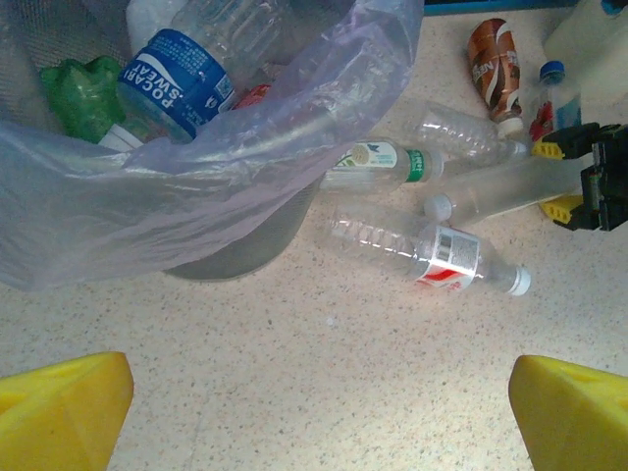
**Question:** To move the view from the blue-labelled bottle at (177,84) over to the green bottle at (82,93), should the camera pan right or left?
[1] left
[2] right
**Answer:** 1

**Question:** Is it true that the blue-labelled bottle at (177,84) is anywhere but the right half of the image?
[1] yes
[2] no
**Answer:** 1

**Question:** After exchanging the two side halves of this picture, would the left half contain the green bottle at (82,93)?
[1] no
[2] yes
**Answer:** 1

